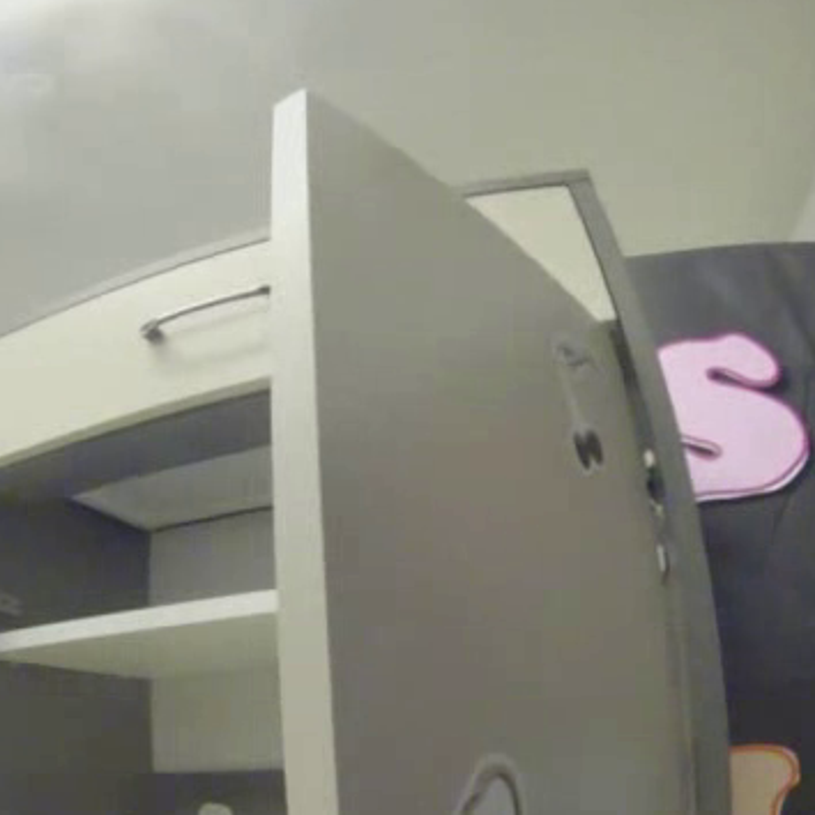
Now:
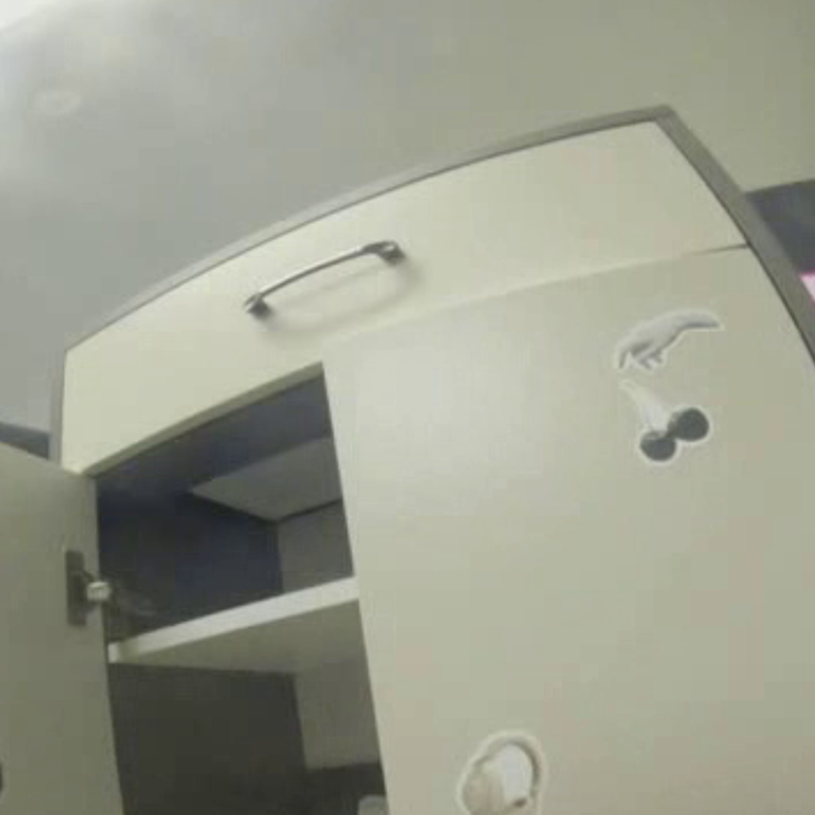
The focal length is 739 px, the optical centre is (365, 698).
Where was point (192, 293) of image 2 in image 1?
[100, 309]
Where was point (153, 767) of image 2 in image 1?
[2, 759]
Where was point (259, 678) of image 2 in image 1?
[118, 681]
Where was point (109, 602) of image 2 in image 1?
out of view
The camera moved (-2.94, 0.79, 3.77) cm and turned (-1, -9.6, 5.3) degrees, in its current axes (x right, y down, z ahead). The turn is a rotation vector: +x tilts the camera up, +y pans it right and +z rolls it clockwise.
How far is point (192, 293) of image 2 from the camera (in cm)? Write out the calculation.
Same point in image 1: (100, 309)
Lens distortion: too large to triangulate
Estimated depth ≈ 48.9 cm
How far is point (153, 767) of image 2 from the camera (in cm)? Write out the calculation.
Same point in image 1: (2, 759)
Lens distortion: too large to triangulate
Estimated depth ≈ 55.8 cm
